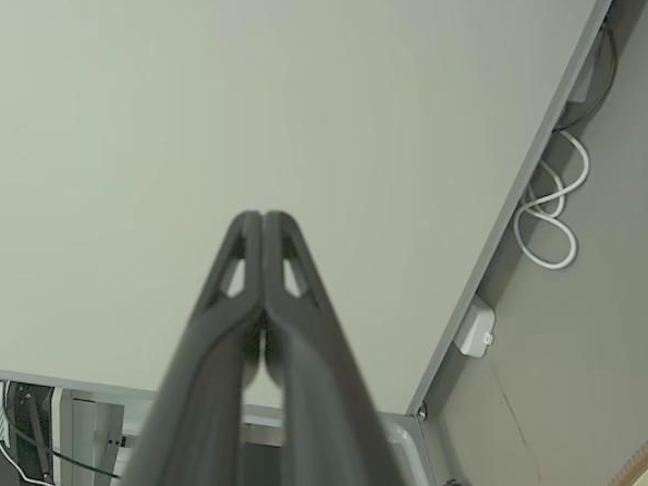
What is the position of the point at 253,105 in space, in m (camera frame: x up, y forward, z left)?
(0.193, 0.729, 0.100)

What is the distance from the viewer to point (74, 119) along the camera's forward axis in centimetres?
70.9

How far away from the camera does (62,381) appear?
0.987 meters

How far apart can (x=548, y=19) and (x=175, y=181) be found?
1.839ft

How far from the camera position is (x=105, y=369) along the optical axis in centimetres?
97.8

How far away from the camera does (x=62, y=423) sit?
120.4cm

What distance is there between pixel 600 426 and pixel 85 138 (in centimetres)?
79.4

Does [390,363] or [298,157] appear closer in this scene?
[298,157]

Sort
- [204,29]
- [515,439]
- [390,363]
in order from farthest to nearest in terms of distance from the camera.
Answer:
[390,363]
[515,439]
[204,29]

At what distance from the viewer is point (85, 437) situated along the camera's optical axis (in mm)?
1300

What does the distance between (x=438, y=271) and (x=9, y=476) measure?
1263mm

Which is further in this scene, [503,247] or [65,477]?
[65,477]

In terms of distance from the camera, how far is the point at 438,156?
80.6 centimetres

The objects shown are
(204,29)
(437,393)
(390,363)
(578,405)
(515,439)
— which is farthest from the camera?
(437,393)

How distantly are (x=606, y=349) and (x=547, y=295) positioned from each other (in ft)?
0.464

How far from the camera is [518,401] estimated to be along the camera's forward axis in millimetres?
912

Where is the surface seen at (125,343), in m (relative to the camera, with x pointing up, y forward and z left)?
(-0.182, 0.948, 0.359)

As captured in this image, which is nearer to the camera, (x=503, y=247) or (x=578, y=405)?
(x=578, y=405)

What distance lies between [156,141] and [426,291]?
1.697ft

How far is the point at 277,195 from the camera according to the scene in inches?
31.77

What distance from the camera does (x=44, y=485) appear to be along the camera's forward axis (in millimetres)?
1401

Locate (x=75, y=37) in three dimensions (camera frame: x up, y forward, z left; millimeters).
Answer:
(267, 648, 324)

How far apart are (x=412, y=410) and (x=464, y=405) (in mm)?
107
